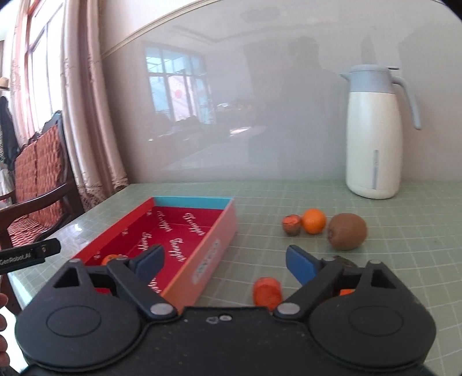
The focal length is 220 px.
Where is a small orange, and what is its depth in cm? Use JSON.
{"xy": [313, 219], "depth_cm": 29.8}
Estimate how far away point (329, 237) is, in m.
0.264
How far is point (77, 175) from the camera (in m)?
0.668
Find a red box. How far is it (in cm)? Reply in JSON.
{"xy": [195, 230], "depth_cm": 37.6}
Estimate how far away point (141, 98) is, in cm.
63.3
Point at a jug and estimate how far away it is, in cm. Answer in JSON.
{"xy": [374, 128], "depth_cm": 31.6}
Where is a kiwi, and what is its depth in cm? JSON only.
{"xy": [347, 230], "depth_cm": 24.4}
